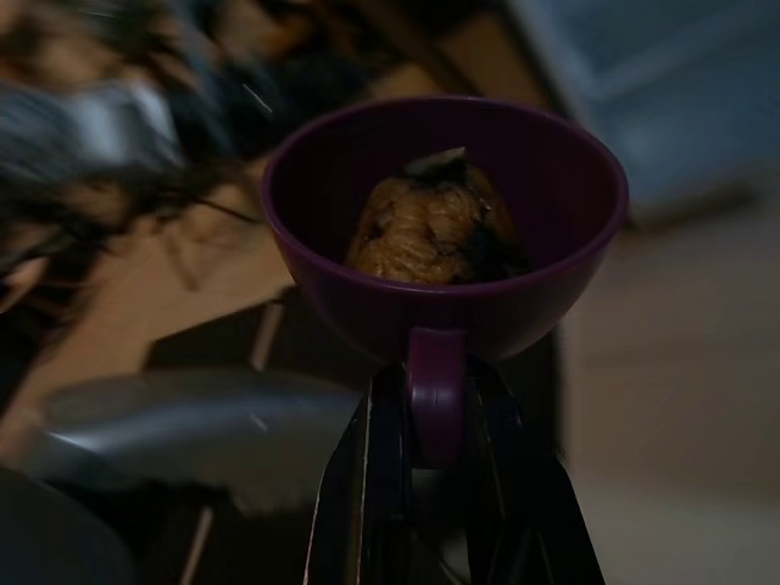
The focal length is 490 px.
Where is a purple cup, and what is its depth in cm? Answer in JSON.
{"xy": [489, 316], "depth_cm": 9.9}
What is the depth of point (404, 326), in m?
0.103
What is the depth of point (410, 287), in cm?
9.4
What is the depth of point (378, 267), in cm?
12.5
